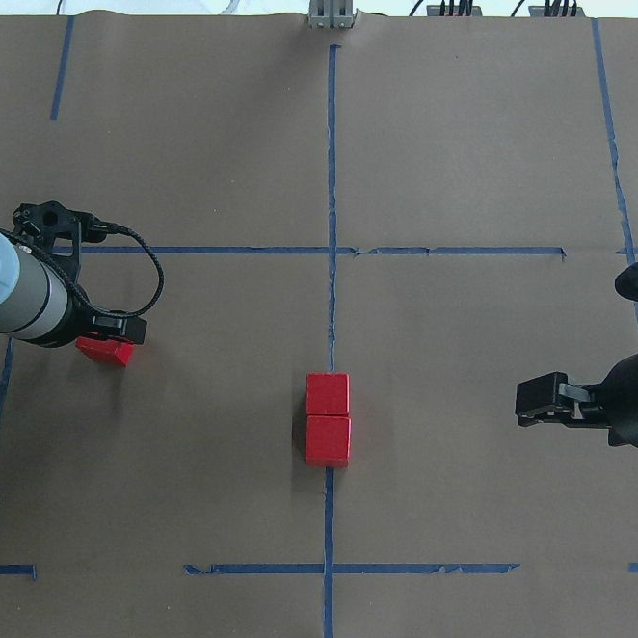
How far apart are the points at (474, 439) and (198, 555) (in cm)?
34.7
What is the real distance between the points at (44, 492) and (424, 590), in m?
0.45
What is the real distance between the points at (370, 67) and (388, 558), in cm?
69.7
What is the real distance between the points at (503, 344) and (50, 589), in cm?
60.0
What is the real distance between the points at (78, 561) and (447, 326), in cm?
51.5
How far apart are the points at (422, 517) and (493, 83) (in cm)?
63.0
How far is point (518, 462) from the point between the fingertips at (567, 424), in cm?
18.2
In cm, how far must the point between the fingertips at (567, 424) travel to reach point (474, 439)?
19.0
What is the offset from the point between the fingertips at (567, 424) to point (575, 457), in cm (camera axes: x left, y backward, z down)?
-6.6, -17.2, 6.3
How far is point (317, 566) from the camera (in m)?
0.76
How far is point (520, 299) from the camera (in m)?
0.87
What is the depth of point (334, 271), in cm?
88.8
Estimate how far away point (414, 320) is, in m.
0.86
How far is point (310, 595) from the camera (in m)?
0.74
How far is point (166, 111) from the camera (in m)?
0.98
